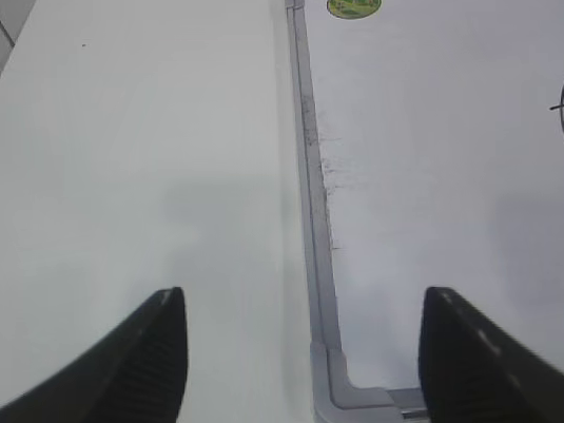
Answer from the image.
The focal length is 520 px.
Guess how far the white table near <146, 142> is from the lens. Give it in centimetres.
43.7 centimetres.
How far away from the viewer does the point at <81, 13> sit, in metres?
0.572 metres.
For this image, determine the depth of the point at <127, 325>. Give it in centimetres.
10.0 centimetres.
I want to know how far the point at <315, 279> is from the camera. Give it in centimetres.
33.9 centimetres.
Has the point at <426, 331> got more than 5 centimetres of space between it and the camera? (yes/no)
Yes.
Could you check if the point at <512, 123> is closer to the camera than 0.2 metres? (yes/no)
No.
